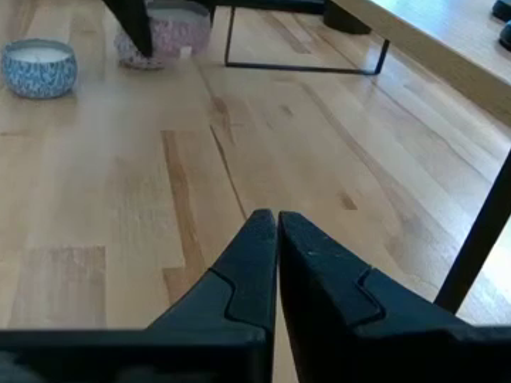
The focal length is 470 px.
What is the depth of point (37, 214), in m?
0.275
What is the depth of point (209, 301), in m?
0.065
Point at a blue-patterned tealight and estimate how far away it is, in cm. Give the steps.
Pixel: (37, 60)
Opposite edges: (2, 68), (75, 68)
Apparent span = 75 - 2 = 73 px
Actual span ≈ 5.8 cm
Distance = focal length × actual span / apparent span = 470 × 5.8 / 73 = 37.3 cm
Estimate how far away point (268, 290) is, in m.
0.068
